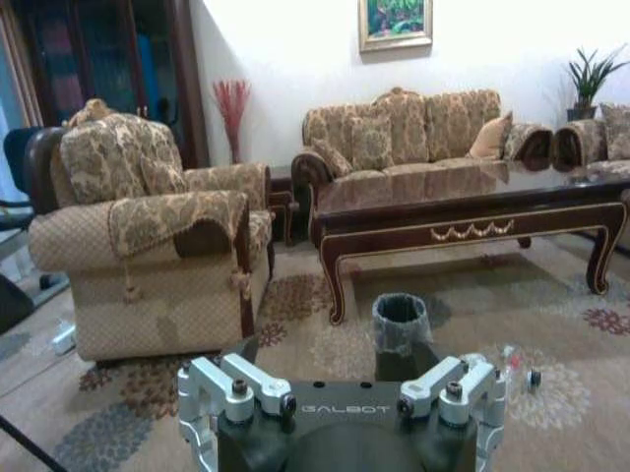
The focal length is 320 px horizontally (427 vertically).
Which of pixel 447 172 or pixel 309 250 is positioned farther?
pixel 309 250

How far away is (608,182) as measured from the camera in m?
1.625

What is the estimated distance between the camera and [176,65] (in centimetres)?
306.9

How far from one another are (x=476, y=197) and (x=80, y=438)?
199.8 centimetres

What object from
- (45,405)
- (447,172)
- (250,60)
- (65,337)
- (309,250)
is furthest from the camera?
(250,60)

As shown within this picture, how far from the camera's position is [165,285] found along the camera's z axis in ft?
5.164

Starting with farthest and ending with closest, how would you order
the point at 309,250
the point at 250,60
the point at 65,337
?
the point at 250,60 → the point at 309,250 → the point at 65,337

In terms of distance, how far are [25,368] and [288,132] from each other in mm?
2634

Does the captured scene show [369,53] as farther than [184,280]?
Yes

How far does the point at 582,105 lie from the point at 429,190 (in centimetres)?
260.4

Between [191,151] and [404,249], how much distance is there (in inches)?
97.75

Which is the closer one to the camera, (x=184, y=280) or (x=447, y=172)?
(x=184, y=280)

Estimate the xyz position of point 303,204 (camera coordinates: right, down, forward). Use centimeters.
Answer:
(-15.0, -21.7, 290.4)

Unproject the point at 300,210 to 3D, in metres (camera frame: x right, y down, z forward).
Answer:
(-0.178, -0.171, 2.924)

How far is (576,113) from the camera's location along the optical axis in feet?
10.760

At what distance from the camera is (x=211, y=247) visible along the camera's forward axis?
1.416 m

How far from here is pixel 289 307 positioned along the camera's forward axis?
80.25 inches

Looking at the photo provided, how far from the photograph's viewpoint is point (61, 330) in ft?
6.366

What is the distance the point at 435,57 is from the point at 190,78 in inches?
101.34

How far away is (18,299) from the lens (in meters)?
2.217

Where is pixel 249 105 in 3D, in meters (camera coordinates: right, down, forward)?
(-0.778, -1.073, 3.497)

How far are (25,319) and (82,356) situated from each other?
1.091 metres

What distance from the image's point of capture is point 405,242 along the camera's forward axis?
5.617 ft
